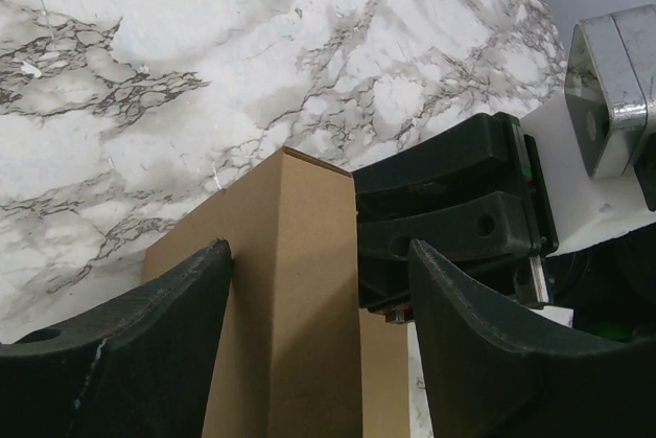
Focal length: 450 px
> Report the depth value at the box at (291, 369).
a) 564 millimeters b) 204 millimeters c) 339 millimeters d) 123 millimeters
d
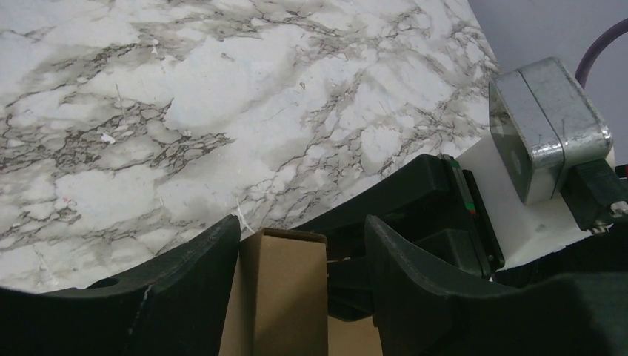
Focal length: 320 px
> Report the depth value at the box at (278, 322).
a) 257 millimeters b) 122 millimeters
b
